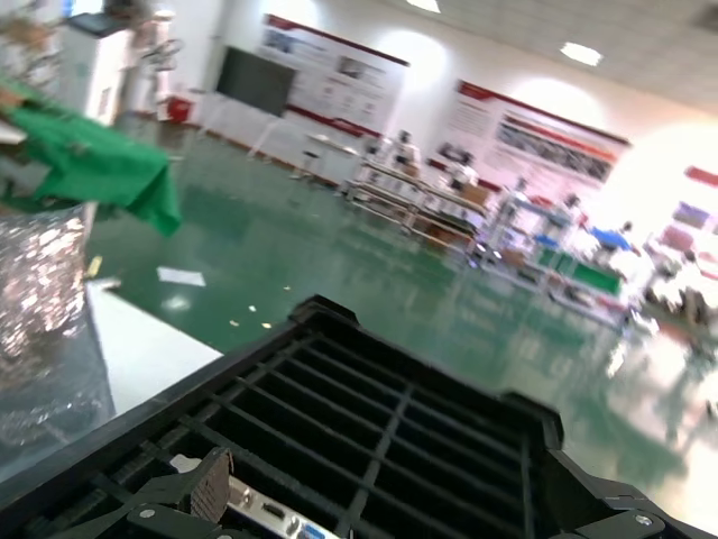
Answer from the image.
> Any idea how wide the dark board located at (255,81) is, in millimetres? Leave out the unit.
725
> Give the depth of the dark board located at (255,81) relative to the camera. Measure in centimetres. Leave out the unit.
679.2
